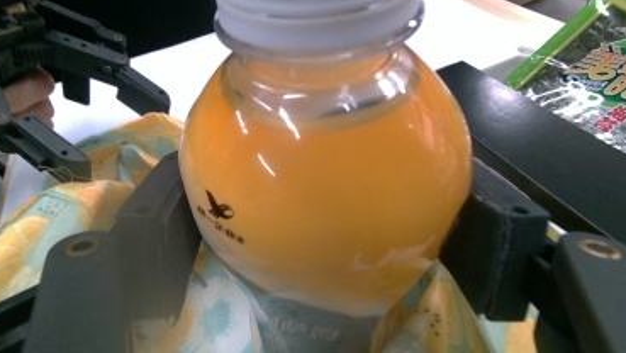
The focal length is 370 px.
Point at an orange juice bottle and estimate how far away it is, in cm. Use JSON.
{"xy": [326, 165], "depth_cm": 6.0}
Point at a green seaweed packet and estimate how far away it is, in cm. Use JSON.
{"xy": [577, 77], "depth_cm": 24.3}
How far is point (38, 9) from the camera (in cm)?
23.0
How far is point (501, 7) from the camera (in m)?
0.449
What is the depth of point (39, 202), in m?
0.165
